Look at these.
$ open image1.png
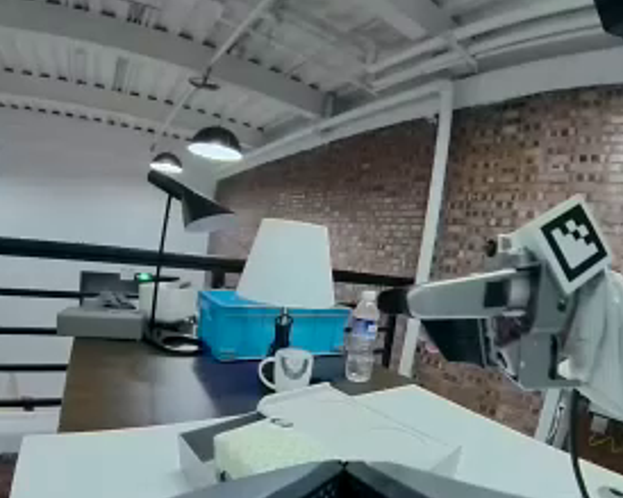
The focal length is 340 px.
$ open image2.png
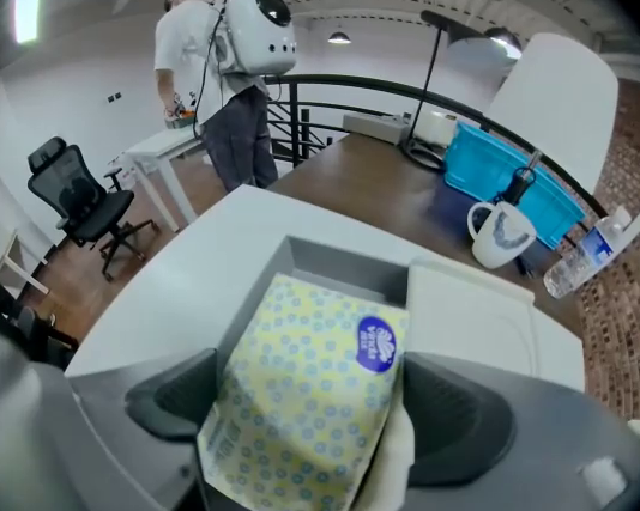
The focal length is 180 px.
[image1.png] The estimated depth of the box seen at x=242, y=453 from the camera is 31cm.
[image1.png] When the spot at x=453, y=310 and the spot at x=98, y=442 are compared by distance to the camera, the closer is the spot at x=453, y=310.
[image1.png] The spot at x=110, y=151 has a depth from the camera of 479cm.
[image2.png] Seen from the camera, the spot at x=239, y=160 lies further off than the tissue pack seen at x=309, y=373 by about 72cm.
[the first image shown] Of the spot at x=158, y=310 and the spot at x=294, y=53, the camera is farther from the spot at x=294, y=53.
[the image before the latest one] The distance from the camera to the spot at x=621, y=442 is 122cm.
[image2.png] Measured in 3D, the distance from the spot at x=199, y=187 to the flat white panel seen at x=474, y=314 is 264cm.
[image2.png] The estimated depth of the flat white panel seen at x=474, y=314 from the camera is 11cm.
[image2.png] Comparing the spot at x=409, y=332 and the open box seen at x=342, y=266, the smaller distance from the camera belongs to the spot at x=409, y=332.
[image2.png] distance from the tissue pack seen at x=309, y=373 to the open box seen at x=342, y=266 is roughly 12cm
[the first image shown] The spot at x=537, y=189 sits 195cm from the camera.
